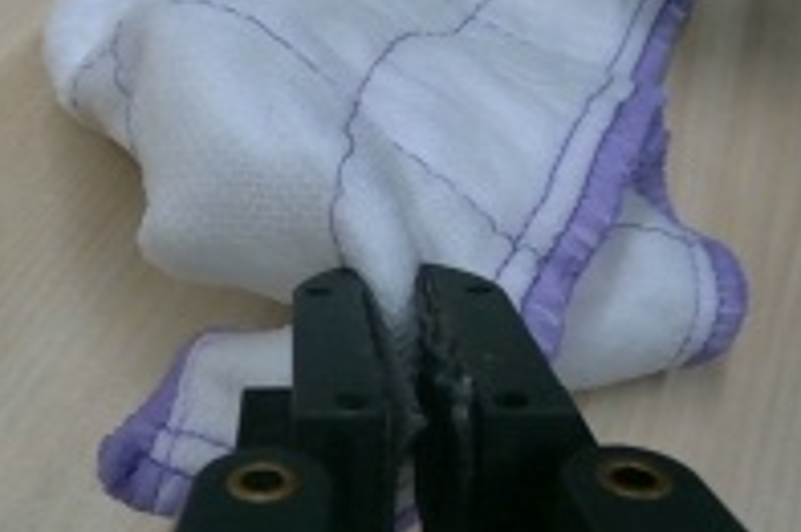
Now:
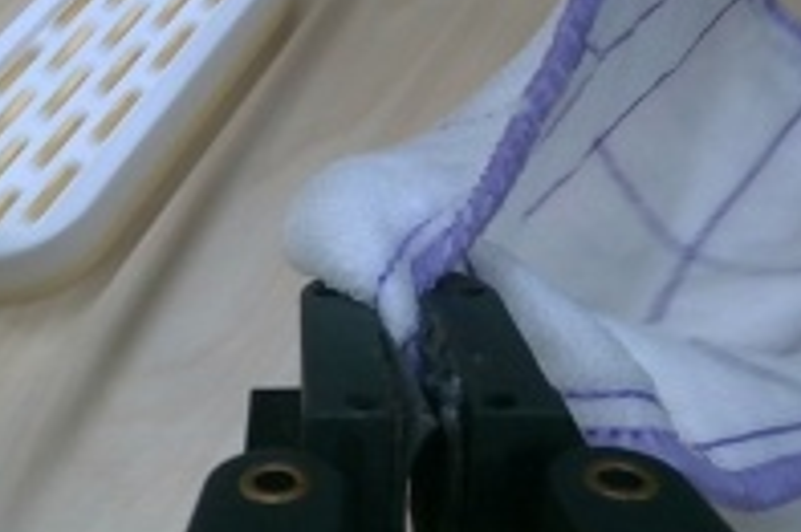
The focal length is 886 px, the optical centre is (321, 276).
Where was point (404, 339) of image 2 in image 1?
moved
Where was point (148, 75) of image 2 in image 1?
out of view
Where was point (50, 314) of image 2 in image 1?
out of view
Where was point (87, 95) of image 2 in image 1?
out of view
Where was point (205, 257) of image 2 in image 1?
out of view
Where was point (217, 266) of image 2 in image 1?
out of view
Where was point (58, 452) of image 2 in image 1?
out of view
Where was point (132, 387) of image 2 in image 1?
out of view
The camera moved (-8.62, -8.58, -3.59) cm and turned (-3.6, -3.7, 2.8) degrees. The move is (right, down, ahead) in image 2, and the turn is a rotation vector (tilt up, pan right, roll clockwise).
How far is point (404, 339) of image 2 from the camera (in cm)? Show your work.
In image 1: it moved, so can't triangulate
Depth by eye ≈ 9.8 cm
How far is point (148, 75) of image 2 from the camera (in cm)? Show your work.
In image 1: out of view, so can't triangulate
Depth by eye ≈ 26.5 cm
